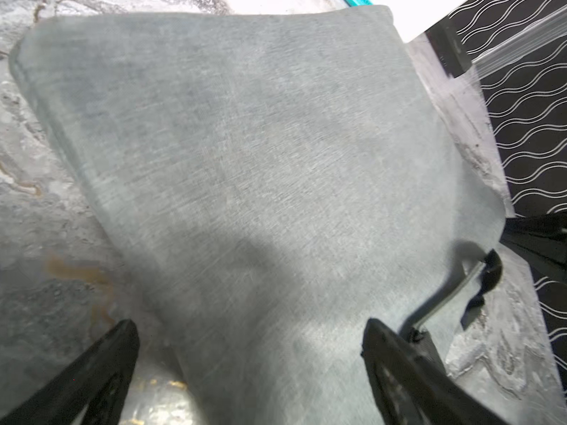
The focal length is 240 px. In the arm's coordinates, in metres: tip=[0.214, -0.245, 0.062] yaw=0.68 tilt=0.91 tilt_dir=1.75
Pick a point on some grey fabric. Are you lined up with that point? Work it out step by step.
Grey fabric: pixel (292, 204)
Where the gripper would land if lowered vertically: (205, 322)
Offset right in the picture ≈ 0.036 m
Offset up in the picture ≈ 0.062 m
Picture right, in the arm's axes = (cos(yaw), sin(yaw)) = (cos(0.68), sin(0.68)) = (0.778, 0.629)
Picture up, in the arm's axes = (-sin(yaw), cos(yaw)) = (-0.629, 0.778)
Move = offset right * picture right + offset up * picture up = 0.036 * (0.778, 0.629) + 0.062 * (-0.629, 0.778) = (-0.011, 0.071) m
New position = tip + move = (0.214, -0.245) + (-0.011, 0.071) = (0.203, -0.174) m
Distance to move = sqrt((-0.011)^2 + 0.071^2) = 0.072 m
Lined up (within 0.02 m)? 0.072 >= 0.02, so no
